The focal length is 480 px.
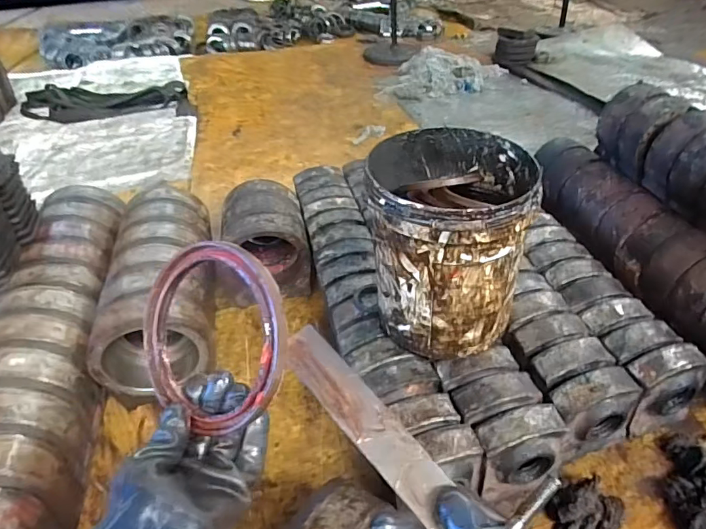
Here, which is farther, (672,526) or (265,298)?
(672,526)

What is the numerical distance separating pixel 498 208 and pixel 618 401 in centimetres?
44.2

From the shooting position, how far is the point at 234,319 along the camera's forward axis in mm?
1318

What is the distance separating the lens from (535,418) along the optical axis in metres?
0.775

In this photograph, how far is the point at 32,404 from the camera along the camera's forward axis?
90.1 cm

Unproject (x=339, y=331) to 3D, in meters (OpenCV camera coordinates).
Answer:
(-0.023, 0.142, 1.016)

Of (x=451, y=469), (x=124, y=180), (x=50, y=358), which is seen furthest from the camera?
(x=124, y=180)

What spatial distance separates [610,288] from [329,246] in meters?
0.680

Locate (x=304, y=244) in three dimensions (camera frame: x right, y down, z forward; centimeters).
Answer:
(-11.7, -5.0, 124.9)

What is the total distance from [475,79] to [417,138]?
1835 millimetres

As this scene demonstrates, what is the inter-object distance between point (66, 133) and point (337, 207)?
1643 mm

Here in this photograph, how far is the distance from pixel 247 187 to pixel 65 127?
1.521 m

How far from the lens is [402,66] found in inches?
108.07

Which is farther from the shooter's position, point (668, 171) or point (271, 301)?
point (668, 171)

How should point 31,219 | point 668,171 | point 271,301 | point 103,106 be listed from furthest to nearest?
point 103,106 → point 31,219 → point 668,171 → point 271,301

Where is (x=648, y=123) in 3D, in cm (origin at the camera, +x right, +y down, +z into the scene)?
(74.7, -35.8, 111.4)

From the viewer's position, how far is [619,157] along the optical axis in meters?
1.235

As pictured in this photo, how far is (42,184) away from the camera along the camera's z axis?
1.980 meters

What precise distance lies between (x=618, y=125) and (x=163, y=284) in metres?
1.221

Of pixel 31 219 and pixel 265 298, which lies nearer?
pixel 265 298

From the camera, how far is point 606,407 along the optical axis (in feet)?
2.605

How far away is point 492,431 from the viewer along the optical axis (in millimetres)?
781

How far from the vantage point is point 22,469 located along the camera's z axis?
82.3 centimetres
